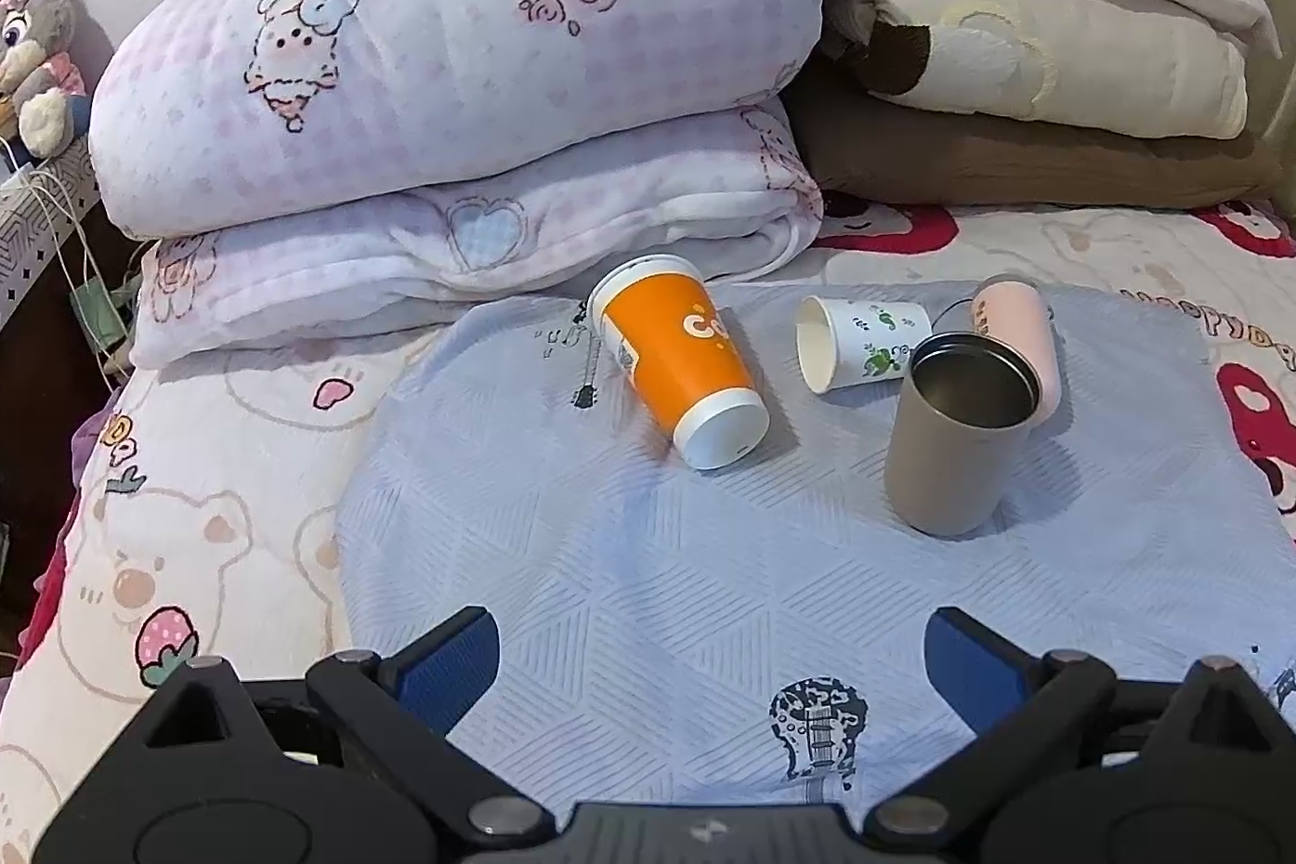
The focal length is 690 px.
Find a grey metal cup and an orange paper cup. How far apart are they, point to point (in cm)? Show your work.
Grey metal cup: at (972, 392), depth ≈ 37.2 cm
Orange paper cup: at (651, 308), depth ≈ 44.3 cm
Difference in the image plane ≈ 19.5 cm
Depth difference = 44.3 - 37.2 = 7.1 cm
Distance = √(difference in the image plane² + depth difference²) = √(19.5² + 7.1²) = 20.8 cm
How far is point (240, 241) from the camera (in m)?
0.47
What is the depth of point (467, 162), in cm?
47.8
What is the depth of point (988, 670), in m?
0.11
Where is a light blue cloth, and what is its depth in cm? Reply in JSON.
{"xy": [708, 640], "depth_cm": 36.9}
